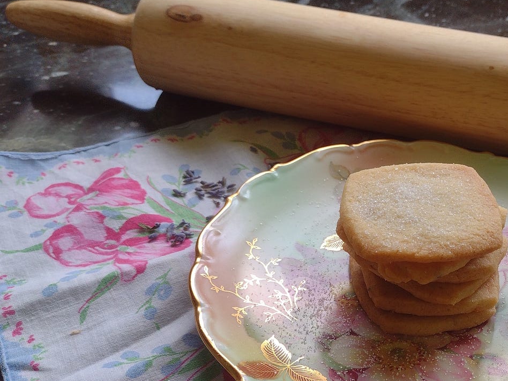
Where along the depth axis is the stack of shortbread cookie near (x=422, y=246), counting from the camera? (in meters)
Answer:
0.387
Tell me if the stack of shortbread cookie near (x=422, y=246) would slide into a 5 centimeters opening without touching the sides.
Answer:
no
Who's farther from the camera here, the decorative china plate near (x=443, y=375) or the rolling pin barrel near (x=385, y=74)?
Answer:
rolling pin barrel
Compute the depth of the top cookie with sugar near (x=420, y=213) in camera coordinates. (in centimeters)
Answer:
40.2
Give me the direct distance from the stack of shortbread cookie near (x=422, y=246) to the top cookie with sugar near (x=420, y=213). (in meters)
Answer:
0.020
